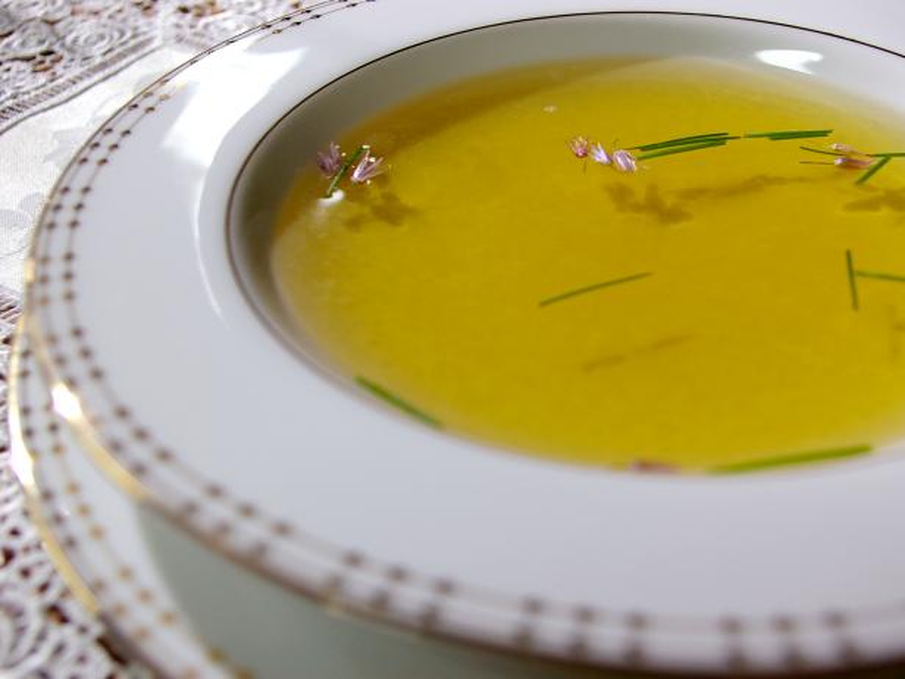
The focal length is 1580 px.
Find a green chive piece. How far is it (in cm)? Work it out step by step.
Position in the image: (792, 459)
Opposite edges: (708, 471), (871, 448)
Size in pixels = sqrt((871 - 708)^2 + (471 - 448)^2) = 165 px
True size ≈ 3.0 cm
Distance from the camera = focal length * true size / size in pixels = 1580 * 3.0 / 165 = 28.7 cm
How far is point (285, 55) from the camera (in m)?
0.367
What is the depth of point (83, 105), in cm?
42.0
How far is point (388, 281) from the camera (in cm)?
33.3
